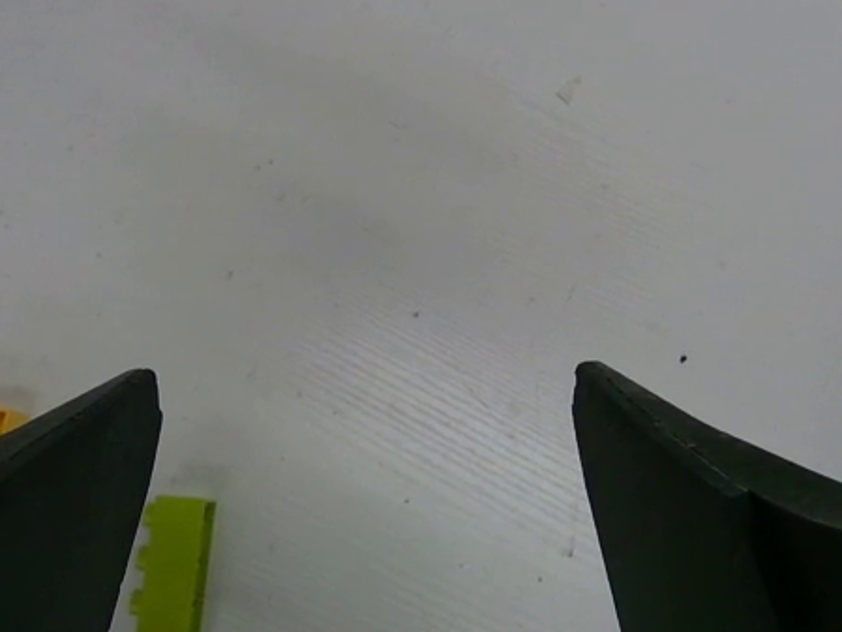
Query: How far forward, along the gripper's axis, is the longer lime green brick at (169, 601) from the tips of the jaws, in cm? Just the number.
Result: 0.5
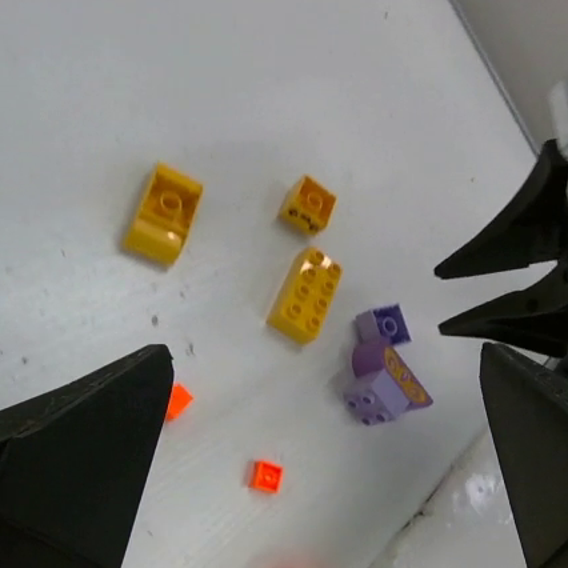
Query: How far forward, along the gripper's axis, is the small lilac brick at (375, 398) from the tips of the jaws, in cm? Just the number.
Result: 9.0
